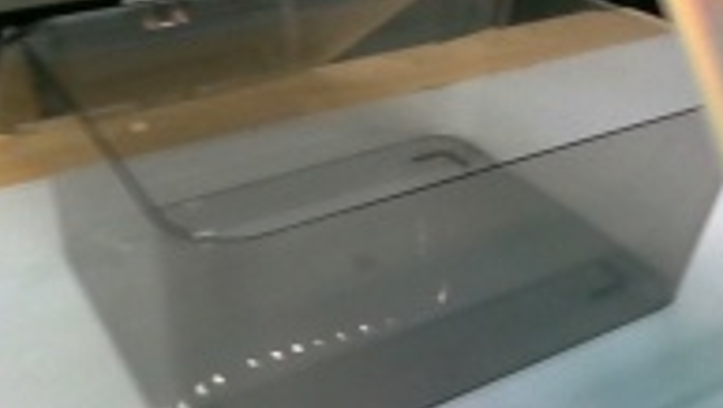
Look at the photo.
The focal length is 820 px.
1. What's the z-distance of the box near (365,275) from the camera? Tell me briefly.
It's 0.233 m away.
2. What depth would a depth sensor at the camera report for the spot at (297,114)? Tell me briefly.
It's about 0.415 m away.
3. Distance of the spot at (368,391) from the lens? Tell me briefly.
Roughly 0.262 m from the viewpoint.
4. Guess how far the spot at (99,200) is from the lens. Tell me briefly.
Looks like 0.254 m.
